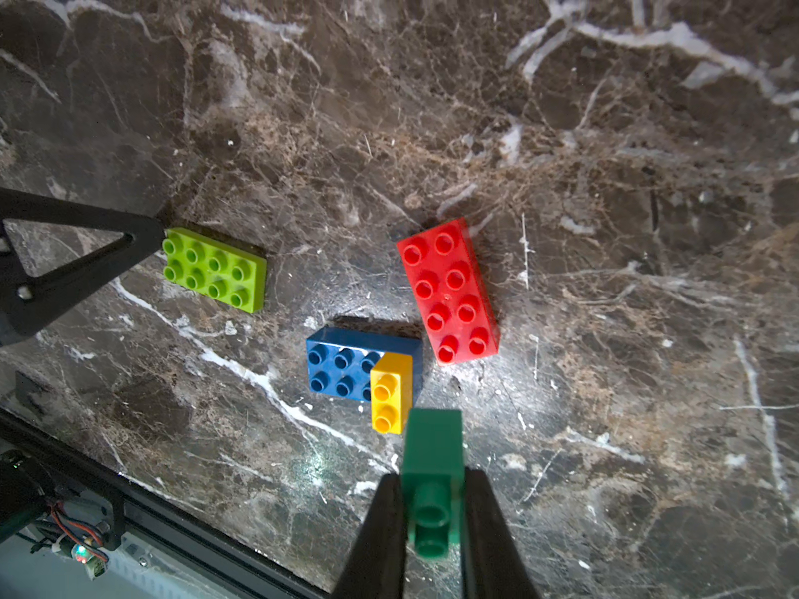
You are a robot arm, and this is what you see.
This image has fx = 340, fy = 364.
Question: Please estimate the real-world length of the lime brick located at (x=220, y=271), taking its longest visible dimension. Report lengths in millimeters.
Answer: 64 mm

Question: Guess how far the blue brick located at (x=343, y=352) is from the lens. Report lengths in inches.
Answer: 7.3 in

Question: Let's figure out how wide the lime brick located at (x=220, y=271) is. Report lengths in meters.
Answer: 0.032 m

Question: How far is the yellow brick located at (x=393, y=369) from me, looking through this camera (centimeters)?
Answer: 16.4 cm

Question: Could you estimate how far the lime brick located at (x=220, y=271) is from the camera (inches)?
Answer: 7.8 in

